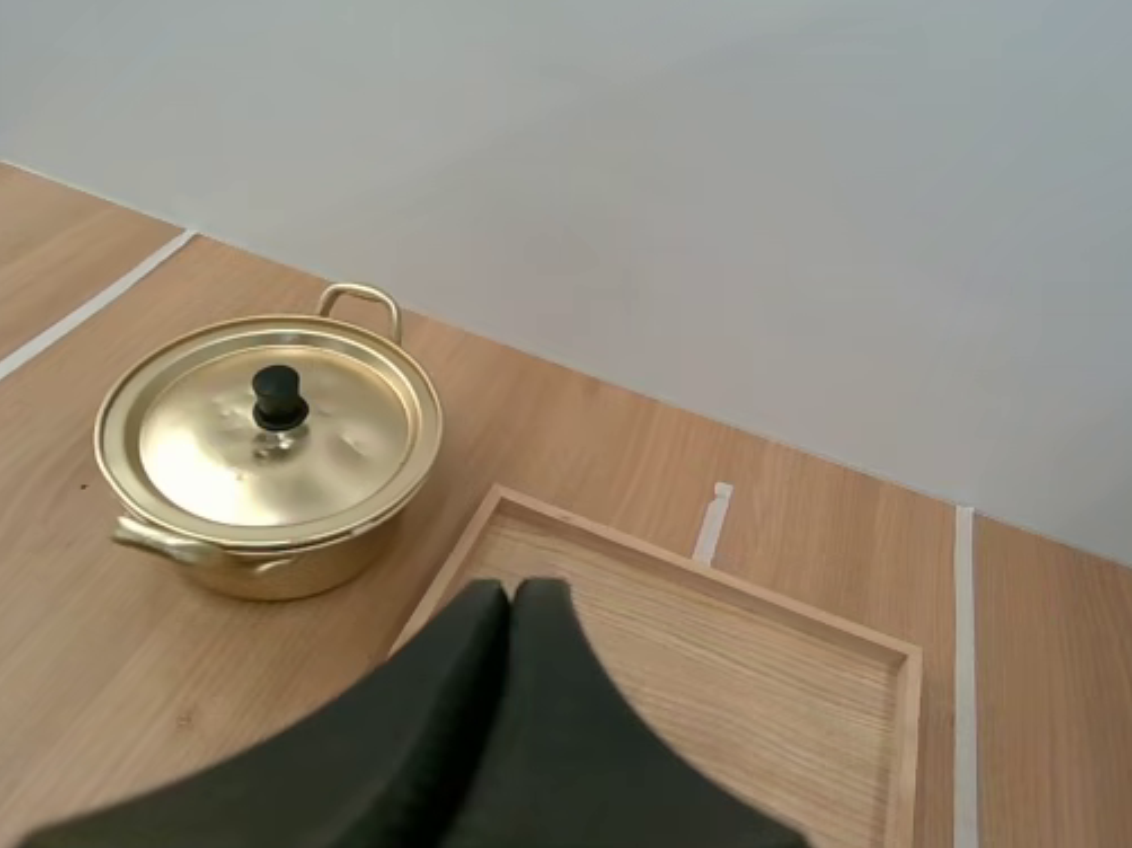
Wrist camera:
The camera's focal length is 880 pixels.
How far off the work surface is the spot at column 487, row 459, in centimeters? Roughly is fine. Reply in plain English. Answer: It's 0 cm up.
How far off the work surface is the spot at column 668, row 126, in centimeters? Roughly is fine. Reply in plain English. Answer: Its height is 20 cm.
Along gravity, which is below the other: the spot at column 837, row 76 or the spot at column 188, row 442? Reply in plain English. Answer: The spot at column 188, row 442 is lower.
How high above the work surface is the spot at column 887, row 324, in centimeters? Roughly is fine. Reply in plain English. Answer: It's 12 cm up.
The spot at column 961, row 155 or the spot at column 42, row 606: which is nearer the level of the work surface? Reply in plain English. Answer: The spot at column 42, row 606 is lower.
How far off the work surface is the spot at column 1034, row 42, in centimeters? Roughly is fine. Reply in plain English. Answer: It's 30 cm up.
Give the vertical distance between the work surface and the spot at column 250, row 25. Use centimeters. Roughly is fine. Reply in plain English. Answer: Its height is 18 cm.
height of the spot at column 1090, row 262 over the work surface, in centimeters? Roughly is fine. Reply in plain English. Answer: Its height is 20 cm.
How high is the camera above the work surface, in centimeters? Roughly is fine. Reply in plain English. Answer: It's 41 cm up.
